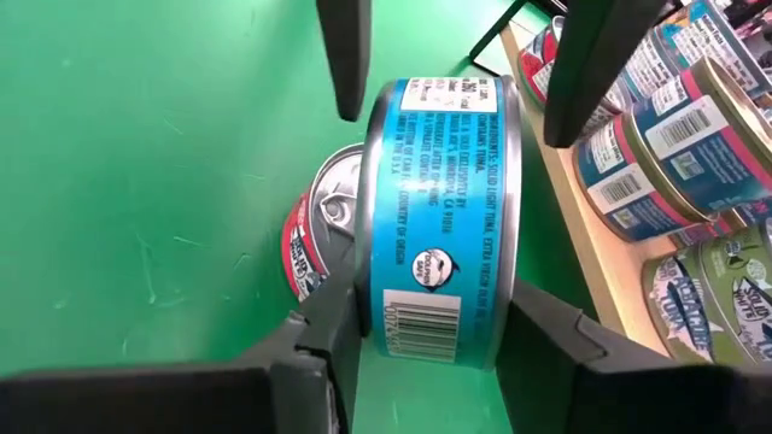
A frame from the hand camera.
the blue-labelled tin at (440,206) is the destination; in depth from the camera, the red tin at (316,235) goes closer
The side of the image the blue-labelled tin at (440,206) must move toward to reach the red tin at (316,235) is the left.
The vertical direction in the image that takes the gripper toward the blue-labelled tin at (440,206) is up.
